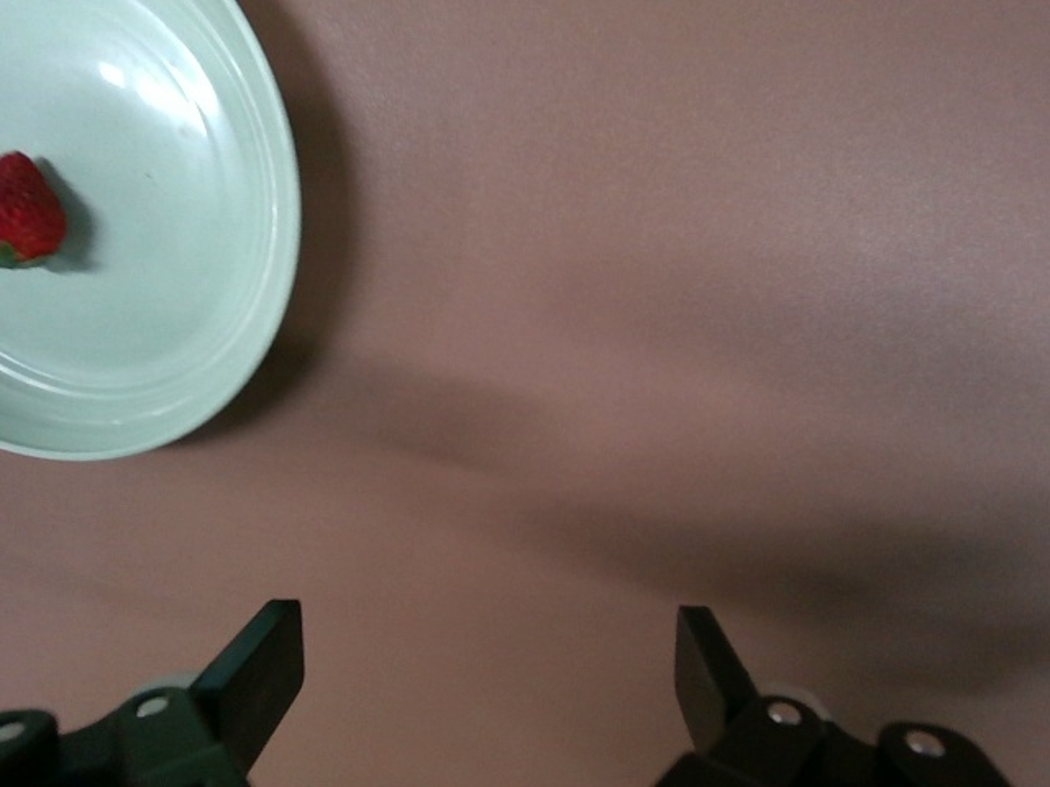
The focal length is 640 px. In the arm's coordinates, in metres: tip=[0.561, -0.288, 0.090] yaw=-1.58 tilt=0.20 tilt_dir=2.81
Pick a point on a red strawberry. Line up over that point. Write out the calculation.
Red strawberry: pixel (30, 209)
Going straight down, the gripper lands at: (519, 490)
Offset right in the image ≈ -0.163 m
Offset up in the image ≈ 0.112 m
Image right, in the arm's axes = (cos(yaw), sin(yaw)) = (cos(-1.58), sin(-1.58)) = (-0.009, -1.000)
Image up, in the arm's axes = (-sin(yaw), cos(yaw)) = (1.000, -0.009)
Move = offset right × image right + offset up × image up = -0.163 × (-0.009, -1.000) + 0.112 × (1.000, -0.009) = (0.113, 0.162) m
Goal = tip + move = (0.561, -0.288) + (0.113, 0.162) = (0.674, -0.126) m
Distance to move = √(0.113² + 0.162²) = 0.198 m
Lined up to begin with (within 0.02 m)? 0.198 ≥ 0.02, so no
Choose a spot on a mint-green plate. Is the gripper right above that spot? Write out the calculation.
Mint-green plate: pixel (148, 105)
Going straight down, the gripper lands at: (519, 490)
Offset right in the image ≈ -0.124 m
Offset up in the image ≈ 0.145 m
Image right, in the arm's axes = (cos(yaw), sin(yaw)) = (cos(-1.58), sin(-1.58)) = (-0.009, -1.000)
Image up, in the arm's axes = (-sin(yaw), cos(yaw)) = (1.000, -0.009)
Move = offset right × image right + offset up × image up = -0.124 × (-0.009, -1.000) + 0.145 × (1.000, -0.009) = (0.146, 0.123) m
Goal = tip + move = (0.561, -0.288) + (0.146, 0.123) = (0.707, -0.165) m
Distance to move = √(0.146² + 0.123²) = 0.191 m
Lined up (within 0.02 m)? 0.191 ≥ 0.02, so no
